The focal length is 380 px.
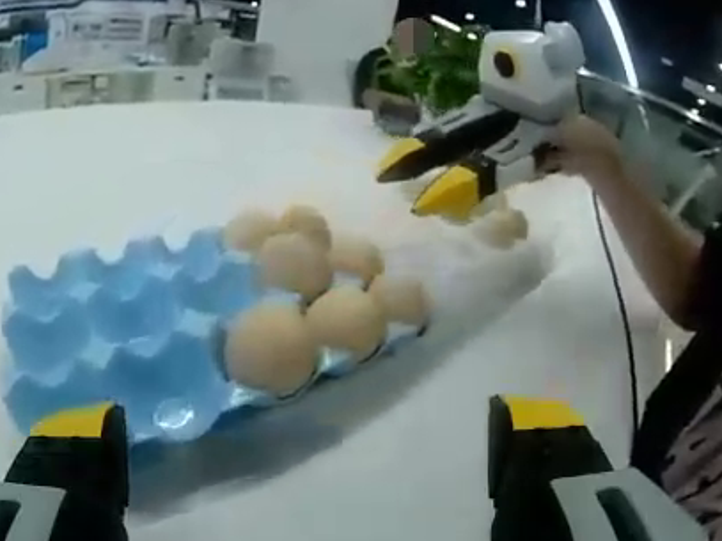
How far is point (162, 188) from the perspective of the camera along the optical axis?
37.2 cm

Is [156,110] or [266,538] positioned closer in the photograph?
[266,538]

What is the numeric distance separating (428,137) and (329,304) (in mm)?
179

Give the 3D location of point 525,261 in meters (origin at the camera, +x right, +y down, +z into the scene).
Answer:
(0.194, -0.006, 0.411)

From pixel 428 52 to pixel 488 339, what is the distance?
770 millimetres

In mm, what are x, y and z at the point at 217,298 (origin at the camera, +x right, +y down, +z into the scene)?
(-79, 17, 198)

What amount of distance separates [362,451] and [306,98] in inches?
135.60

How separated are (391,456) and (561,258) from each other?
39.2 cm

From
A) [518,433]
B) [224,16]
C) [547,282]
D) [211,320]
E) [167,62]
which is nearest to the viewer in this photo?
[518,433]

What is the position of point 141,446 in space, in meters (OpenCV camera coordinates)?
(-0.093, 0.082, 0.134)

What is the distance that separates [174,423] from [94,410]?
0.057 meters

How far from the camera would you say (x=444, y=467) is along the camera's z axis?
0.551ft

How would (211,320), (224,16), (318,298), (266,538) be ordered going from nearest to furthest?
(266,538) < (211,320) < (318,298) < (224,16)

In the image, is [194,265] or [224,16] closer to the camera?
[194,265]

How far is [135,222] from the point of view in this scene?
0.297m

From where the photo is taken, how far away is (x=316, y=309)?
7.12 inches

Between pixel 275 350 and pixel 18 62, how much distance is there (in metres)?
3.793

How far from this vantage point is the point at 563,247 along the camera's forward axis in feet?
1.609

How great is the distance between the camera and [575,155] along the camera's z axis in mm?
283

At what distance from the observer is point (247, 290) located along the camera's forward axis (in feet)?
0.650

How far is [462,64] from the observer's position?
29.02 inches

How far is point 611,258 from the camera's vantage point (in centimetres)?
51.2

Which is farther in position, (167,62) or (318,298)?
(167,62)
